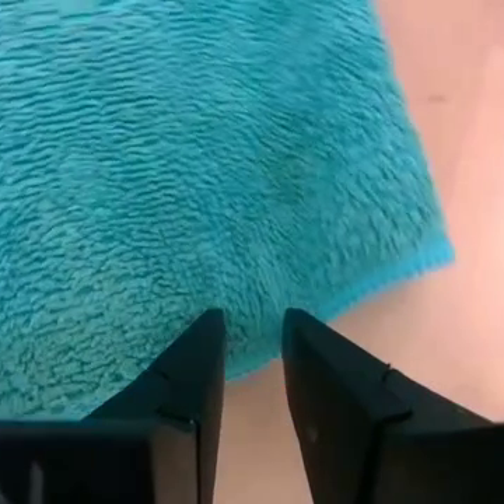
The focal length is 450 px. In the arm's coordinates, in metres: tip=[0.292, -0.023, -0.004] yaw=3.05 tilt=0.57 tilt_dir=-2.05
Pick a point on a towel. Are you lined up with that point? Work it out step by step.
Towel: at (98, 167)
Where the gripper would land: (246, 335)
Gap right in the picture ≈ -0.037 m
Gap up in the picture ≈ 0.041 m
Picture right, in the arm's axes = (cos(yaw), sin(yaw)) = (cos(3.05), sin(3.05)) = (-0.996, 0.091)
Picture up, in the arm's axes = (-sin(yaw), cos(yaw)) = (-0.091, -0.996)
Move = gap right · picture right + gap up · picture up = -0.037 · (-0.996, 0.091) + 0.041 · (-0.091, -0.996) = (0.033, -0.044) m
Target = tip + move = (0.292, -0.023) + (0.033, -0.044) = (0.325, -0.067) m
Distance to move = √(0.033² + (-0.044)²) = 0.055 m
Lined up (within 0.02 m)? 0.055 ≥ 0.02, so no
